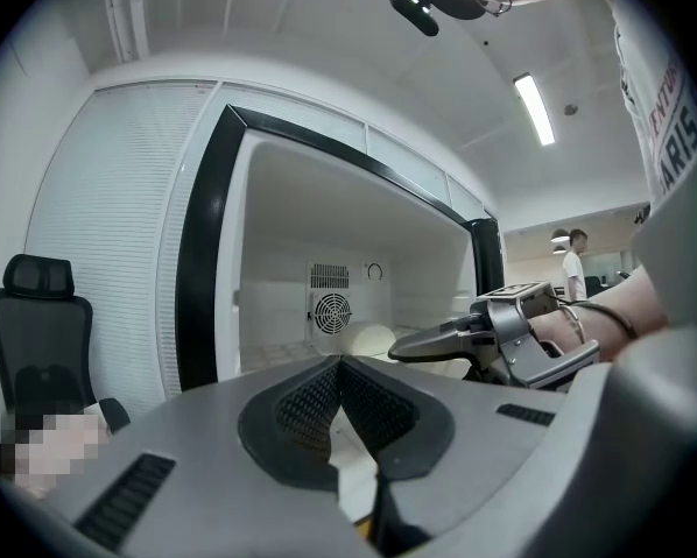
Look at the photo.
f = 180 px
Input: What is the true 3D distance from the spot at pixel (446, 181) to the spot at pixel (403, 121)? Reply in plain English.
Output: A string stretched from the spot at pixel (446, 181) to the spot at pixel (403, 121) would measure 75.9 cm.
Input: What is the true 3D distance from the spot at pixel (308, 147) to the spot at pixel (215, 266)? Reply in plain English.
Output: A string stretched from the spot at pixel (308, 147) to the spot at pixel (215, 266) would measure 10.7 cm.
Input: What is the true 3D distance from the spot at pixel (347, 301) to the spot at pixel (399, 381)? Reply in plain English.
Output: A string stretched from the spot at pixel (347, 301) to the spot at pixel (399, 381) would measure 29.3 cm.
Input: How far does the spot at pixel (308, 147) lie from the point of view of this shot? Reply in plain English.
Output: In camera coordinates, the spot at pixel (308, 147) has a depth of 11.2 cm.
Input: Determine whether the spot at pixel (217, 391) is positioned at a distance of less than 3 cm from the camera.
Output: no
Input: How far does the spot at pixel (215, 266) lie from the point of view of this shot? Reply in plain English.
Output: The spot at pixel (215, 266) is at a depth of 7.8 cm.
